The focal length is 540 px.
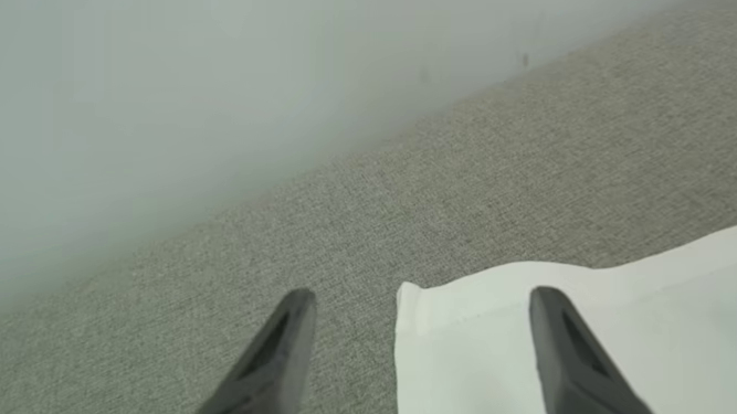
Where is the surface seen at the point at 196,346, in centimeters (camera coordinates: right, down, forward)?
(-6.2, 5.0, 19.2)

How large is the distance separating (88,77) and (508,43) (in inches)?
11.95

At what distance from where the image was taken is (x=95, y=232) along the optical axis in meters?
0.39

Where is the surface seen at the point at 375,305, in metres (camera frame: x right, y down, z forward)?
(0.002, 0.035, 0.187)

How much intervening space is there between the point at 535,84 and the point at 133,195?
27.7cm

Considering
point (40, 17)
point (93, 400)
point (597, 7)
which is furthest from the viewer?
point (597, 7)

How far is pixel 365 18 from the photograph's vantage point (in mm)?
395

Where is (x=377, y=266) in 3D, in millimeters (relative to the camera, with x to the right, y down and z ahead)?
(3, 23, 205)

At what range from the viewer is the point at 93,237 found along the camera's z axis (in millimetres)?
394

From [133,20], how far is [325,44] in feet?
0.39

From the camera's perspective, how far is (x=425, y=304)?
0.18 metres

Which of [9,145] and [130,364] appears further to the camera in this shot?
[9,145]

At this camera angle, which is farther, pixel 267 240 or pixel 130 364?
pixel 267 240

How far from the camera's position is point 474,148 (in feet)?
0.85

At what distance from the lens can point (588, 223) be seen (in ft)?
0.65

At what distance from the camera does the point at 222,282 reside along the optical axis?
0.22 metres

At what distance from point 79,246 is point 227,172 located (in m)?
0.12

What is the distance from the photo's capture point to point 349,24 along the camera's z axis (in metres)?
0.39

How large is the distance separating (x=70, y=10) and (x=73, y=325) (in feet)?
0.63

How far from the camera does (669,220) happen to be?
0.619 ft

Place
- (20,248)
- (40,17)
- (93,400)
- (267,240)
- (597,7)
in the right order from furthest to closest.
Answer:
(597,7), (20,248), (40,17), (267,240), (93,400)

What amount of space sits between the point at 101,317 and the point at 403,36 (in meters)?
0.29

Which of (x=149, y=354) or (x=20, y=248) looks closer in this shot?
(x=149, y=354)
